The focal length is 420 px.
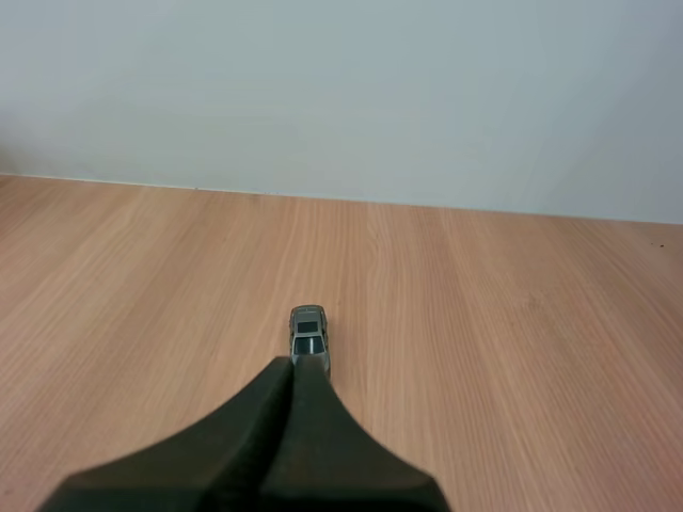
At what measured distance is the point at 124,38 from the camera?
397mm

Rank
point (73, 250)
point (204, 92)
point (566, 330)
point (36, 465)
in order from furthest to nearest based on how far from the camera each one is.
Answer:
point (204, 92) → point (73, 250) → point (566, 330) → point (36, 465)

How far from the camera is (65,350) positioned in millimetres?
280

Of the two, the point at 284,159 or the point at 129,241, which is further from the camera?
the point at 284,159

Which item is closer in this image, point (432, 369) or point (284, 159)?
point (432, 369)

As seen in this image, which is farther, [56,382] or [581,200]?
[581,200]

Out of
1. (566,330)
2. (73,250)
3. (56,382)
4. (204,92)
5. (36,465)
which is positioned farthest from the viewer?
(204,92)

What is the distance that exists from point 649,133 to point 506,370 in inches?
12.93

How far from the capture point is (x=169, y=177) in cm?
48.1

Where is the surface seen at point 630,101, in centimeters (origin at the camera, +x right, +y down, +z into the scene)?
(28.9, -16.0, 41.4)

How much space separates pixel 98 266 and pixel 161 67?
0.208 m

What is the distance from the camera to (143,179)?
1.588ft

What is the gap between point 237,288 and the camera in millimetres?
345

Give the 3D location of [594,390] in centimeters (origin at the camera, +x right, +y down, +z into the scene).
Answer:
(17.2, 9.0, 28.0)

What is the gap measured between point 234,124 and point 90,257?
0.195 meters

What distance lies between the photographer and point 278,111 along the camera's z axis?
0.431 m

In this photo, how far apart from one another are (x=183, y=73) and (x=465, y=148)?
303 mm

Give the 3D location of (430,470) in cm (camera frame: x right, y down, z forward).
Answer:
(4.8, 11.7, 22.8)

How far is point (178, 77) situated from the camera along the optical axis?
1.363 feet

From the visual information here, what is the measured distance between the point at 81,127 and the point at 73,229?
129mm

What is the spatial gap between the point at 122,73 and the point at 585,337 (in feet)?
1.618

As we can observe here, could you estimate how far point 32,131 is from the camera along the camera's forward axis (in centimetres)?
45.6

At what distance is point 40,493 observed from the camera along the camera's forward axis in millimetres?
206
